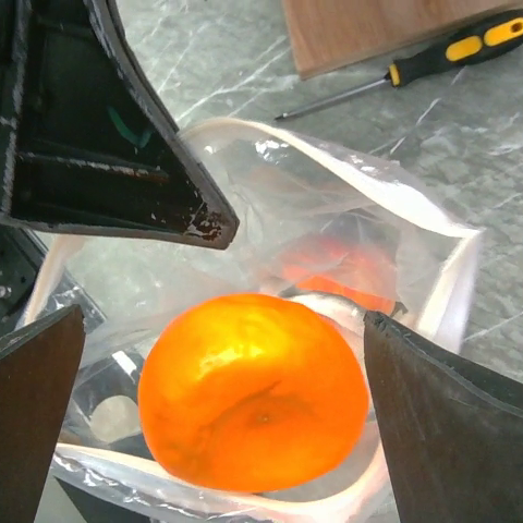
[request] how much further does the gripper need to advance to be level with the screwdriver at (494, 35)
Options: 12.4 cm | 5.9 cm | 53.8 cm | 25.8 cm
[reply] 25.8 cm
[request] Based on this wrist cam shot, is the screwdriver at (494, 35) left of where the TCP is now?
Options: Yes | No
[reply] No
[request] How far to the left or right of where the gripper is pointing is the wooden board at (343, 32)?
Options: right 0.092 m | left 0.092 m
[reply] right 0.092 m
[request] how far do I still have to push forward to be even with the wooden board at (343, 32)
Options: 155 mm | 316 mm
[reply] 316 mm
